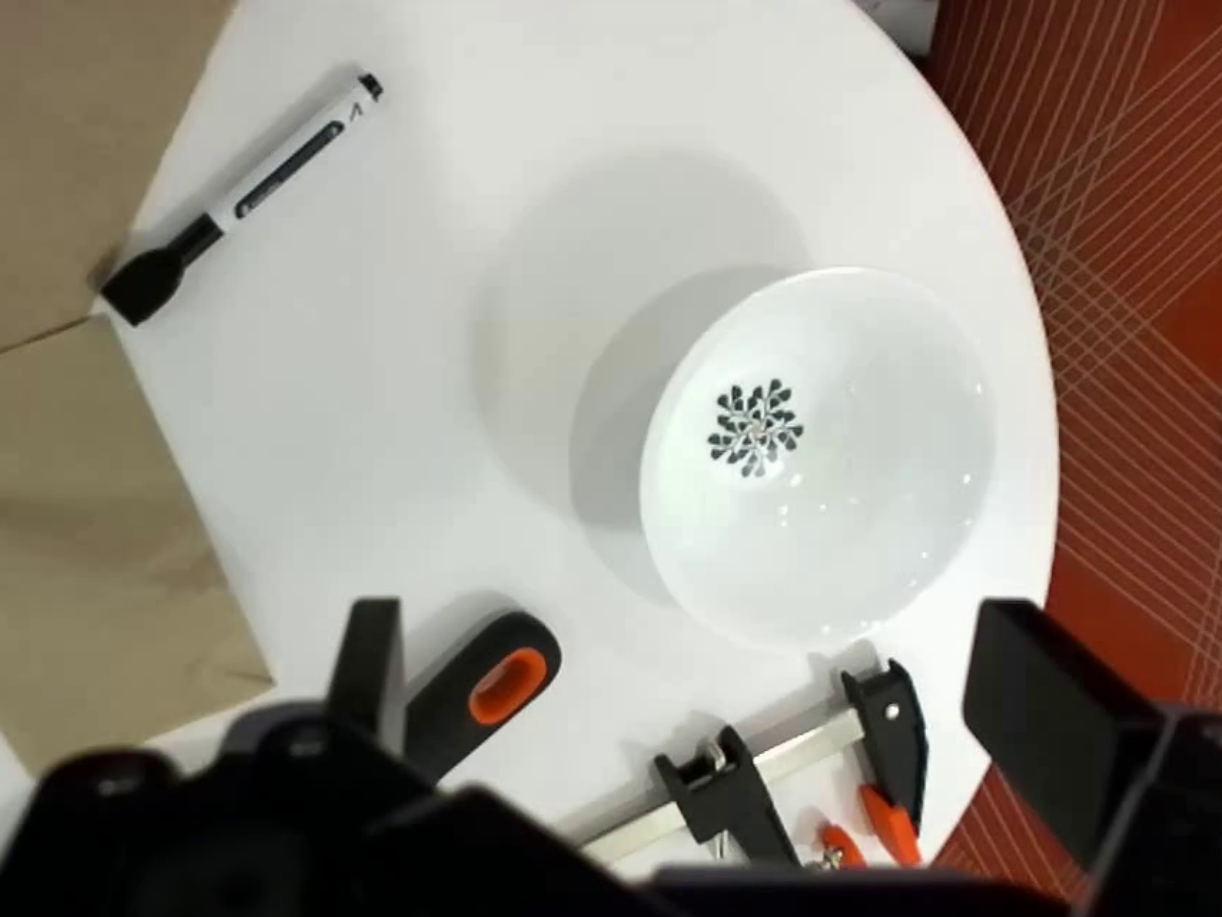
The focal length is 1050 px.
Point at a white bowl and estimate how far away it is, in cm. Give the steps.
Pixel: (816, 452)
Edge pixels: (816, 272), (816, 644)
Span in the image = 644 - 272 = 372 px
Physical span ≈ 14.7 cm
Depth = focal length * physical span / span in the image = 1050 * 14.7 / 372 = 41.5 cm
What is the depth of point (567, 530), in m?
0.443
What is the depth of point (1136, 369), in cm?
81.4
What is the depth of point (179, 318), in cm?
37.9
